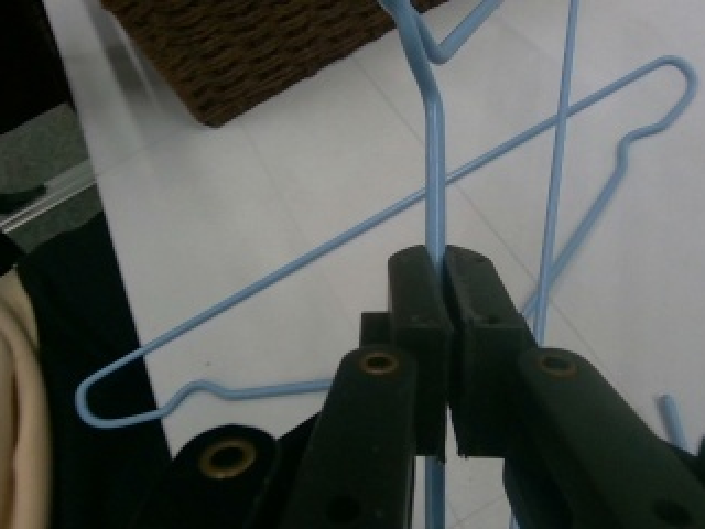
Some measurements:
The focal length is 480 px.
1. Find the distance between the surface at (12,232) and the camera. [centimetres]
Around 133.2 centimeters.
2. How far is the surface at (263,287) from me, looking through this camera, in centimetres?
It's roughly 27.5 centimeters from the lens.
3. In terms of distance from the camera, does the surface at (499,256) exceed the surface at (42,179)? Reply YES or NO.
NO
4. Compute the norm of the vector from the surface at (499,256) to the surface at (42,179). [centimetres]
Somewhere around 149.7 centimeters.
